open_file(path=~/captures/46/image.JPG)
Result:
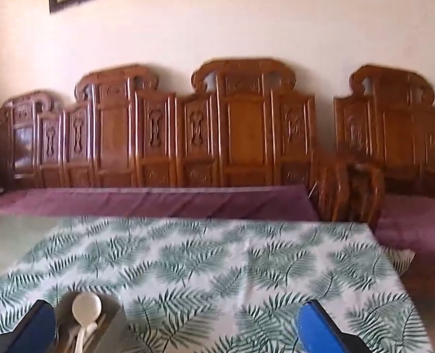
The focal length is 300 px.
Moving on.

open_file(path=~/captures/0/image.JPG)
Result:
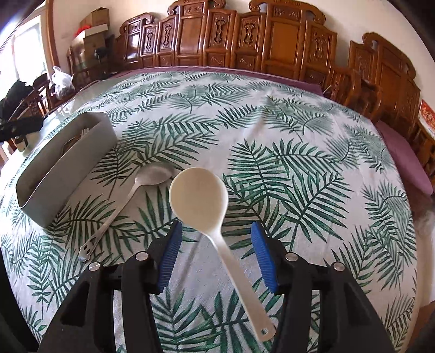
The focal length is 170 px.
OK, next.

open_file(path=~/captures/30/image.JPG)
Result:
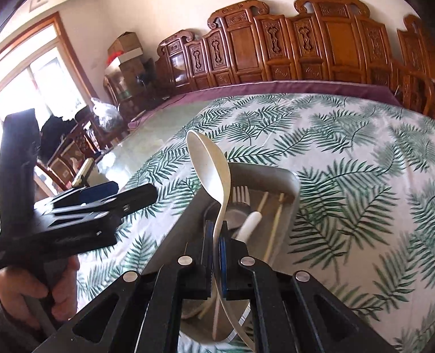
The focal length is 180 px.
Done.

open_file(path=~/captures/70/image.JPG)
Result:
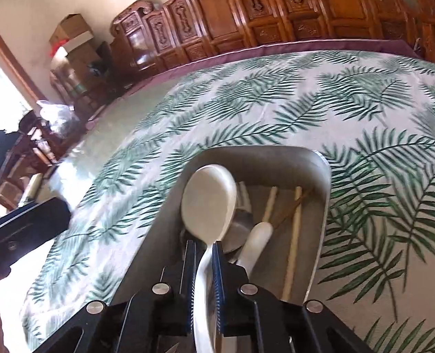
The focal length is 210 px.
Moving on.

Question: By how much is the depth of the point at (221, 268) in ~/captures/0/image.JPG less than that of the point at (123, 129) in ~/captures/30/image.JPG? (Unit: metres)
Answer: 1.42

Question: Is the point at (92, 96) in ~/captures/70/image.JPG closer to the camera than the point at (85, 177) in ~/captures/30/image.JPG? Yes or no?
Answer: No.

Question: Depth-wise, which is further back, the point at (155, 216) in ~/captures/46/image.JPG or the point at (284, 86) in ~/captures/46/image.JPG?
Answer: point at (284, 86) in ~/captures/46/image.JPG

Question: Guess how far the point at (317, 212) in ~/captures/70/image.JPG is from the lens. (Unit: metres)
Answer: 0.16

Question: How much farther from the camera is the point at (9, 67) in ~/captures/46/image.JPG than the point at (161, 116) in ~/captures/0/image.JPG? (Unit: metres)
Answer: 1.33

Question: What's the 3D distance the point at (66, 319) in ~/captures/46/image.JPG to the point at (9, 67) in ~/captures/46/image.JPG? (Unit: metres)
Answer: 1.97

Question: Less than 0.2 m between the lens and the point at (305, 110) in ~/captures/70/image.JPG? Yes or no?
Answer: No.

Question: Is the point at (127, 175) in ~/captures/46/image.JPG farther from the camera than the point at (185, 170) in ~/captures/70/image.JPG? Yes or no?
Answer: Yes.

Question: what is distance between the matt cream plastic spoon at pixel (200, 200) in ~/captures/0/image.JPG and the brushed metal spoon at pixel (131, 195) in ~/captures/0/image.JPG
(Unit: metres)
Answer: 0.09

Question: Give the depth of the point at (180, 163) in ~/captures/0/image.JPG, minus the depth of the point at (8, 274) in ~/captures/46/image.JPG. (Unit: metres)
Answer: -0.38

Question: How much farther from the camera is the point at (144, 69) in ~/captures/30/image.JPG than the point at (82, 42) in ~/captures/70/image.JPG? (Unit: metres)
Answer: 0.30

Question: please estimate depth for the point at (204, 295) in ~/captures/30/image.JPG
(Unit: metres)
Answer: 0.06

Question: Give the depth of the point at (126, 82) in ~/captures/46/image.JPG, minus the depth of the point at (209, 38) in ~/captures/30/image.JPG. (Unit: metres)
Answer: 0.41

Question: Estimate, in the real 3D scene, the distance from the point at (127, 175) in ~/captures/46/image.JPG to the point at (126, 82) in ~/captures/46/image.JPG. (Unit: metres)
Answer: 0.52

